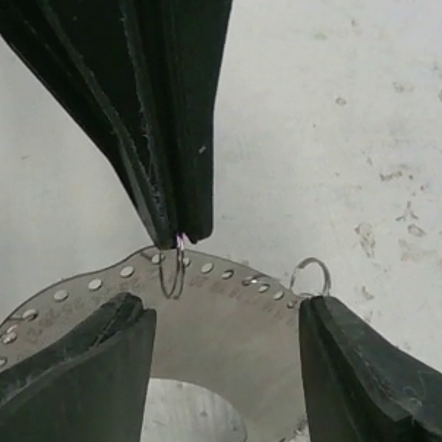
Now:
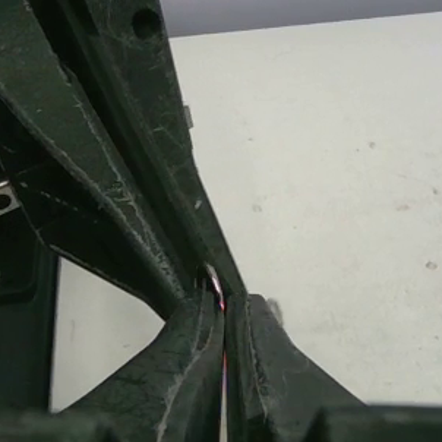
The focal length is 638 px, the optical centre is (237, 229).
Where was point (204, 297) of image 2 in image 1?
moved
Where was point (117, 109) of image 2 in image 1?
moved
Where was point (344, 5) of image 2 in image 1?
out of view
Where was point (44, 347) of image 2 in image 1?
out of view
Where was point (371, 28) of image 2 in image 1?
out of view
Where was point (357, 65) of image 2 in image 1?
out of view
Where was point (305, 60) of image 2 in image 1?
out of view
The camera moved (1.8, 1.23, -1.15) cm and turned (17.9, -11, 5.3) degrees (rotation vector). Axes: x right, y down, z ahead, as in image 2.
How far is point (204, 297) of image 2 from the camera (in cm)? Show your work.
Same point in image 1: it moved, so can't triangulate
Estimated depth ≈ 14.5 cm
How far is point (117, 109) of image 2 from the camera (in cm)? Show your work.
Same point in image 1: it moved, so can't triangulate
Estimated depth ≈ 15.8 cm
